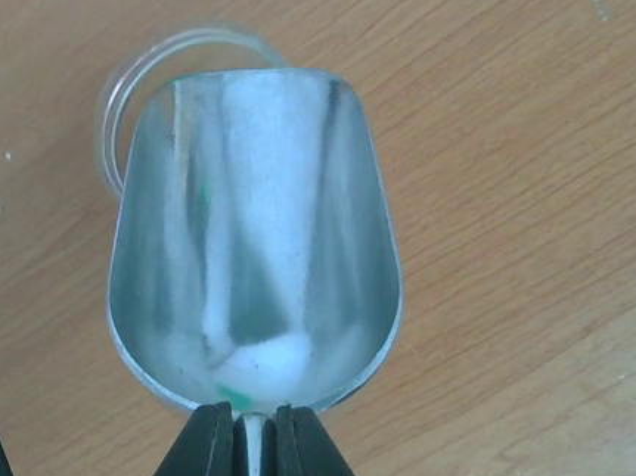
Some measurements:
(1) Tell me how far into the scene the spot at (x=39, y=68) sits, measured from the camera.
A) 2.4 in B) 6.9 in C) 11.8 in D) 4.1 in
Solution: C) 11.8 in
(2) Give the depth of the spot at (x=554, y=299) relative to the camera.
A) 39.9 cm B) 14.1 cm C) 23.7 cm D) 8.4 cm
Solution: C) 23.7 cm
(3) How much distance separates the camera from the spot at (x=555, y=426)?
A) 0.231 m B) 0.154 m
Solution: A) 0.231 m
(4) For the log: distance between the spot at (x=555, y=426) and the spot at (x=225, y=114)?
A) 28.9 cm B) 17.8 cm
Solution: B) 17.8 cm
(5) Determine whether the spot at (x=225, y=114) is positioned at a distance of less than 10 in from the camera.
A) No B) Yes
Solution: B) Yes
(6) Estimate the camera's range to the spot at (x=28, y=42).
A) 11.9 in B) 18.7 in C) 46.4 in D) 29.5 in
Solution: A) 11.9 in
